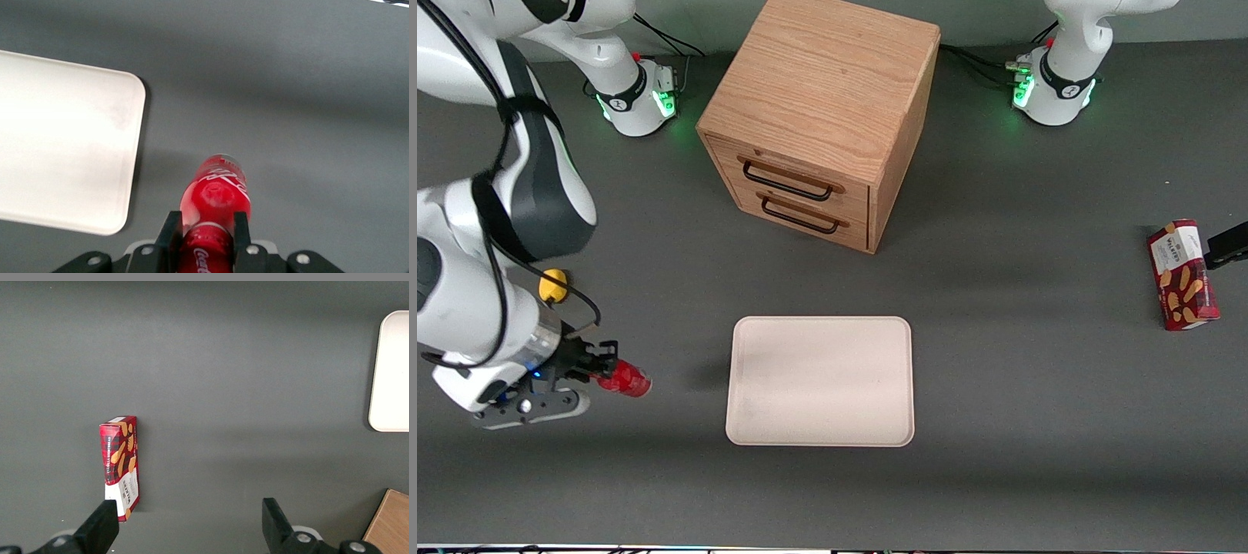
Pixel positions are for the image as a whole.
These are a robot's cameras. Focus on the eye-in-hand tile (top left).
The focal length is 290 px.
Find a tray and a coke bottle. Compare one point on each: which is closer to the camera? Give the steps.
Tray: pixel (49, 140), depth ≈ 46.4 cm
Coke bottle: pixel (211, 230), depth ≈ 14.0 cm
Comparison: 14.0 < 46.4
Closer to the camera: coke bottle
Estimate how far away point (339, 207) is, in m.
0.490
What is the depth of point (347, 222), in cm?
49.2
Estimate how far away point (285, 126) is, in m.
0.476
